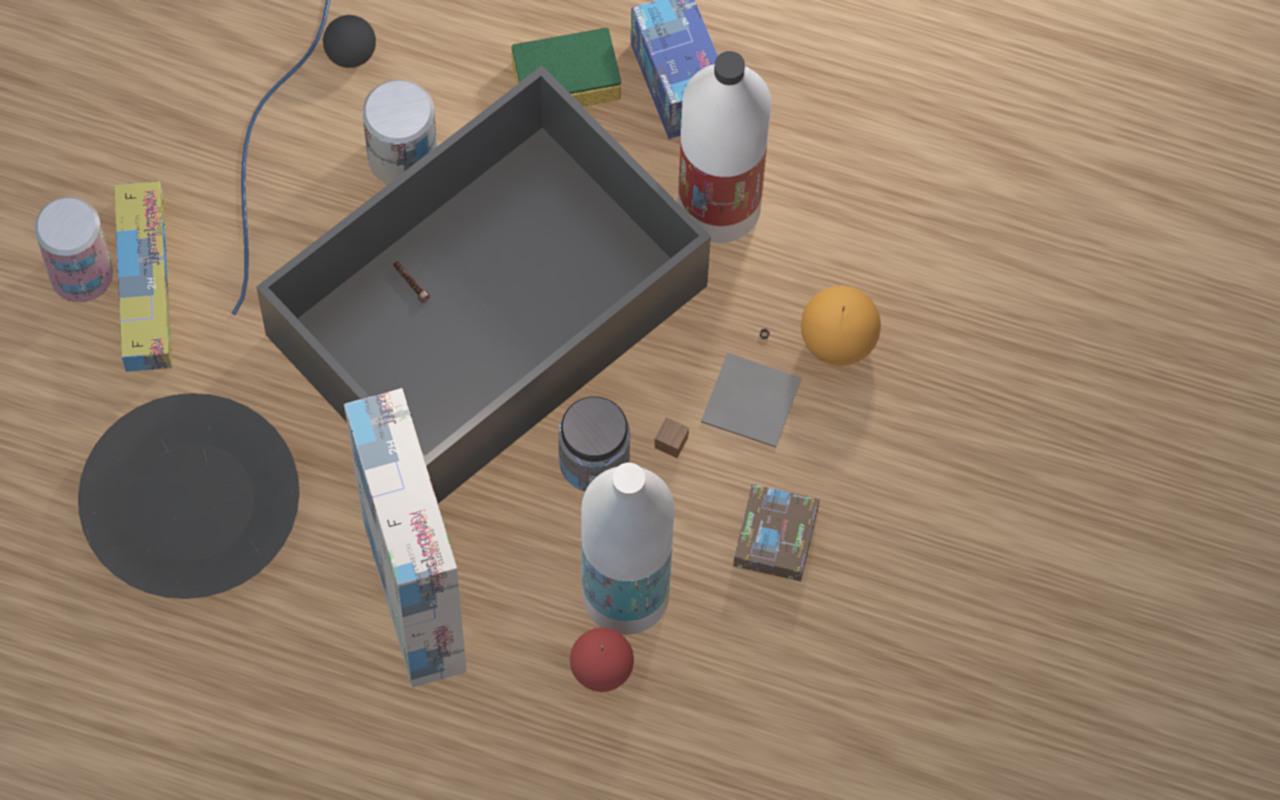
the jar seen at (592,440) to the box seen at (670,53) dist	0.45 m
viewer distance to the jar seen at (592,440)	3.67 m
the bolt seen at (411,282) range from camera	3.83 m
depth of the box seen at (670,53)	3.86 m
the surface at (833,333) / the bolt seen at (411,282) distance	0.44 m
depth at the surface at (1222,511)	3.75 m
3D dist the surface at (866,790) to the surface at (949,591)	0.23 m
